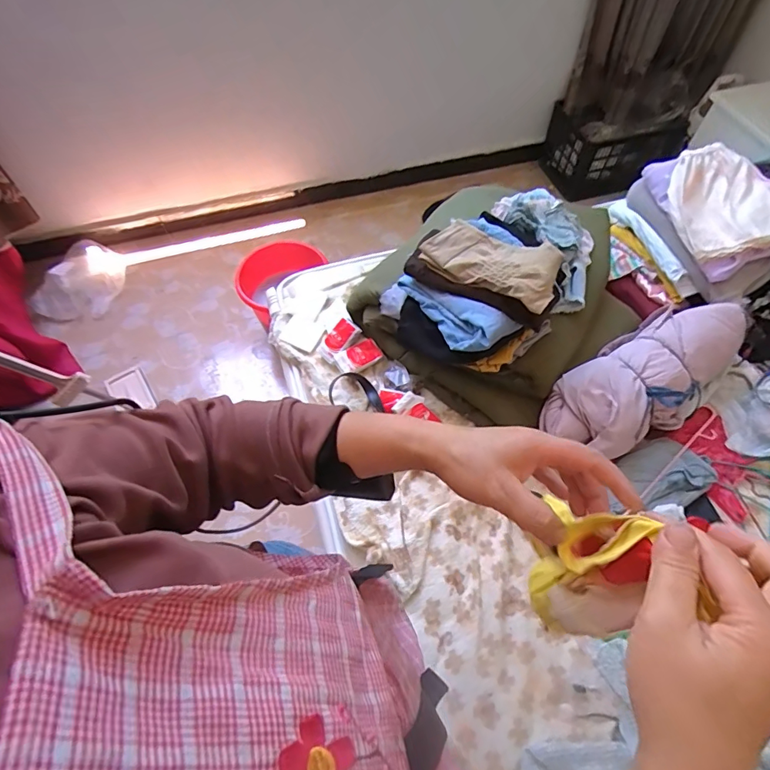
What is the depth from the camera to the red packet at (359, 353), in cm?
102.0
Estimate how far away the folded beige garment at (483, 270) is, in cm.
80.2
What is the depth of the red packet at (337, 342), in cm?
102.5
